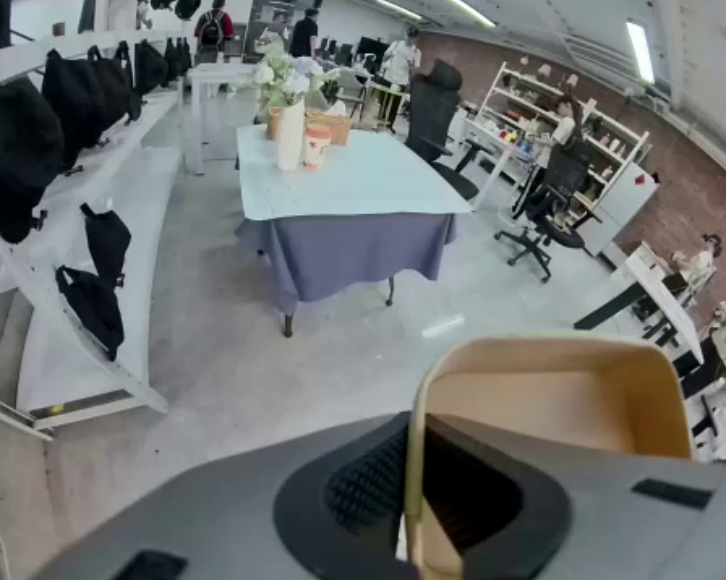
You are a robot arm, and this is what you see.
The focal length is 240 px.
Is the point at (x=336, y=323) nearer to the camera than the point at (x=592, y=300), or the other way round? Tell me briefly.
The closer one is the point at (x=336, y=323).
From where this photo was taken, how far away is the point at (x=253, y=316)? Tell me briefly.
The depth is 3.7 feet.
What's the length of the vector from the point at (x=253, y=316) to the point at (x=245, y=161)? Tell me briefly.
Close to 2.2 feet.
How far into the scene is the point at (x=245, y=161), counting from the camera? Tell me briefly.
About 2.2 feet.
